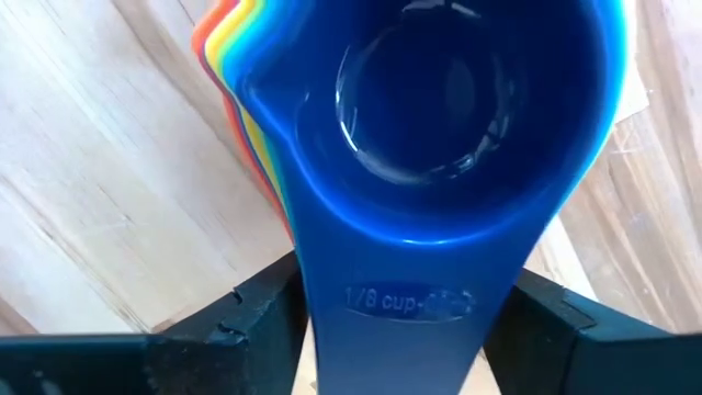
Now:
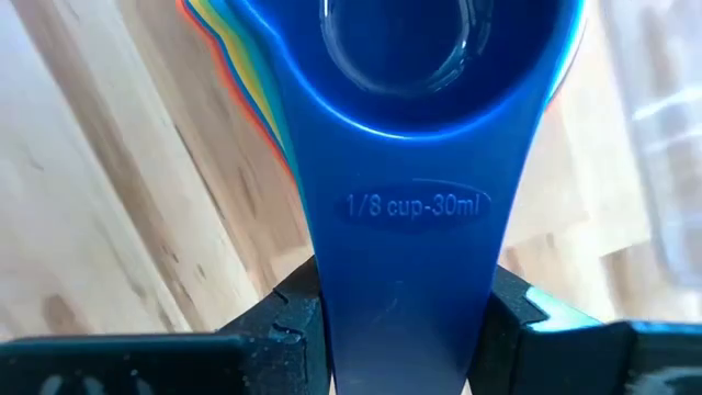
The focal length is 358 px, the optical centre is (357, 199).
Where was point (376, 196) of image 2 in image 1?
moved
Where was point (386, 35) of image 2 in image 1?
moved
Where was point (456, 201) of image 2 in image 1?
moved
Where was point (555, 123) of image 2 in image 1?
out of view
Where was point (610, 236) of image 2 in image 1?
out of view
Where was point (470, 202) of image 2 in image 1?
moved
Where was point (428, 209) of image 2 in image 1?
moved
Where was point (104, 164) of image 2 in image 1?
out of view
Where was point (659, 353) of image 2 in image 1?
on the gripper
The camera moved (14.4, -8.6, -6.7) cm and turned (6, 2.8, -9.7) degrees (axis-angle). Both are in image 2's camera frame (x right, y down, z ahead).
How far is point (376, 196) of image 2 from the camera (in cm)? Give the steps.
Same point in image 1: it moved, so can't triangulate
Depth ≈ 6.5 cm
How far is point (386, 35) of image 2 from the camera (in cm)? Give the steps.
Same point in image 1: it moved, so can't triangulate
Depth ≈ 7.0 cm
